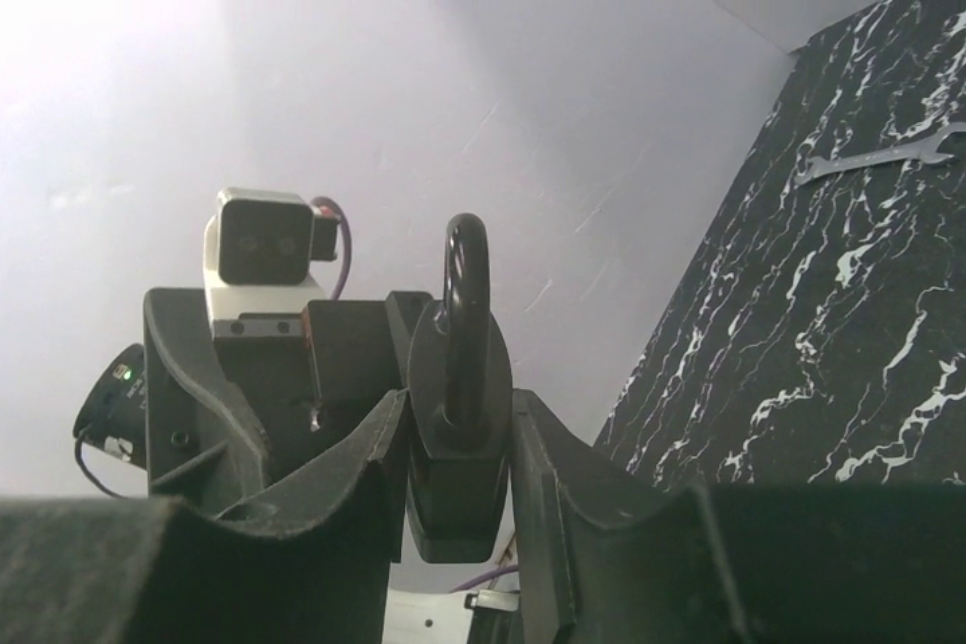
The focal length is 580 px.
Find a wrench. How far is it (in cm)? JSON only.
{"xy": [921, 150], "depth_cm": 48.9}
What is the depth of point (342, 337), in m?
0.27
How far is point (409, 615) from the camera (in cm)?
49.3
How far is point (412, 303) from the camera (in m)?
0.28
